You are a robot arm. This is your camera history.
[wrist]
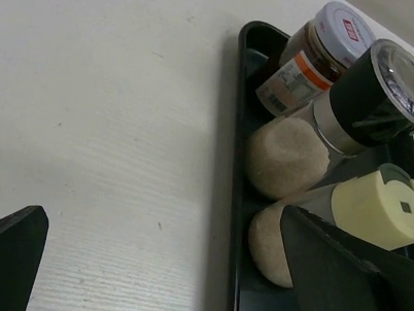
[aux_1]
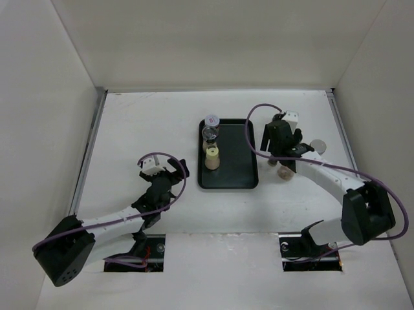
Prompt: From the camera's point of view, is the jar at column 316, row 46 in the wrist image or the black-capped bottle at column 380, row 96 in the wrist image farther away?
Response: The jar

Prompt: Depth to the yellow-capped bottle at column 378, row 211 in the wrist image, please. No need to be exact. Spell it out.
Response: Nine inches

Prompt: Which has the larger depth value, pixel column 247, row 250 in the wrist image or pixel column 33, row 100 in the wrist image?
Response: Pixel column 247, row 250 in the wrist image

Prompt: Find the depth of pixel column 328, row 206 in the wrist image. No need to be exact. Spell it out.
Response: Ten inches

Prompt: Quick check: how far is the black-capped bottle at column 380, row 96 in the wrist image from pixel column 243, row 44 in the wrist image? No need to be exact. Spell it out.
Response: Six inches

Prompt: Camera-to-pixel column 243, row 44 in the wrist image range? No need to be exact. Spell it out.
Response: Fourteen inches

